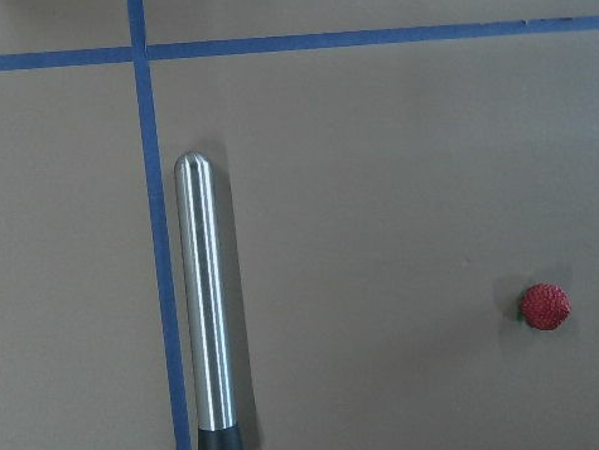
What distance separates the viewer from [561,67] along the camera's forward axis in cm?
42.5

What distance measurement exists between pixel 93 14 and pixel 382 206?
0.23m

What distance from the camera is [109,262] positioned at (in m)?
0.37

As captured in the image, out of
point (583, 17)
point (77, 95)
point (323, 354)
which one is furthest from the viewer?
point (583, 17)

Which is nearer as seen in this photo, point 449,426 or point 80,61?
point 80,61

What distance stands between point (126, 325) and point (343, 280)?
0.15 meters

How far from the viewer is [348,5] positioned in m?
0.40

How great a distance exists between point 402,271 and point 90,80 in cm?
24.2

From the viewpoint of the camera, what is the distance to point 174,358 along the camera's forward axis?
0.38m

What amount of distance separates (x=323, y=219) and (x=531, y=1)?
0.21 metres

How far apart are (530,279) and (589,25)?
18.6 cm

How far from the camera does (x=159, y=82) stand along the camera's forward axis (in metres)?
0.38

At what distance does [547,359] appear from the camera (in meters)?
0.43

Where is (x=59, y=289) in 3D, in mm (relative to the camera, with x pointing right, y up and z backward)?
(-152, -41, -366)

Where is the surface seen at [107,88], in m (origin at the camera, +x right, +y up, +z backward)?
(-0.123, 0.087, -0.370)

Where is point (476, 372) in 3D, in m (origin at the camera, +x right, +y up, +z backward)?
(0.123, -0.103, -0.417)

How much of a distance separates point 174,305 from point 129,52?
166mm

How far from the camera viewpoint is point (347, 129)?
1.308ft

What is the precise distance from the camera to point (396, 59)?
40.4 centimetres

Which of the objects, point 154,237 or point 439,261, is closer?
point 154,237

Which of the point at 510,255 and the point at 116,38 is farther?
the point at 510,255

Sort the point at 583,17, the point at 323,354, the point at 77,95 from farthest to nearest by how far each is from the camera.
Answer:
the point at 583,17
the point at 323,354
the point at 77,95

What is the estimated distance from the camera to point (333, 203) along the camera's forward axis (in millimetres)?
397
